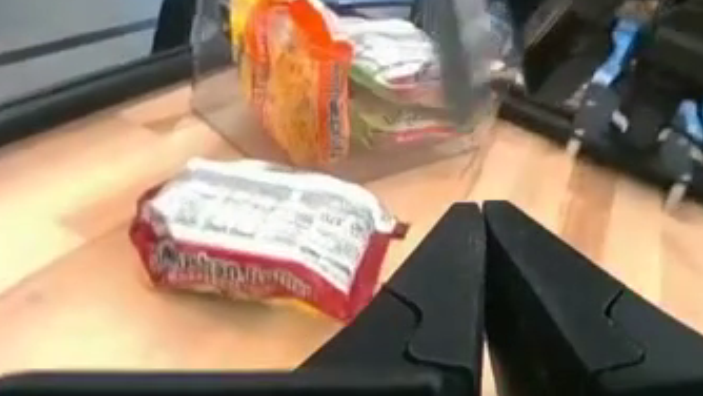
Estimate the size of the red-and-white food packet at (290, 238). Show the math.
Real size: about 12.6 cm
Edges: (137, 209), (383, 256)
Size in the image = sqrt((383 - 137)^2 + (256 - 209)^2) = 250 px
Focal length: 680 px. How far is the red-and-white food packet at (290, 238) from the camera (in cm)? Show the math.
Distance = focal length * real size / size in the image = 680 * 12.6 / 250 = 34.3 cm
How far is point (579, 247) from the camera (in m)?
0.51
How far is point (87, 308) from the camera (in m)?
0.32
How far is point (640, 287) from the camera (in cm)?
48.8
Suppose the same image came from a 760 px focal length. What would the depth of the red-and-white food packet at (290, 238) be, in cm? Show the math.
Distance = focal length * real size / size in the image = 760 * 12.6 / 250 = 38.3 cm
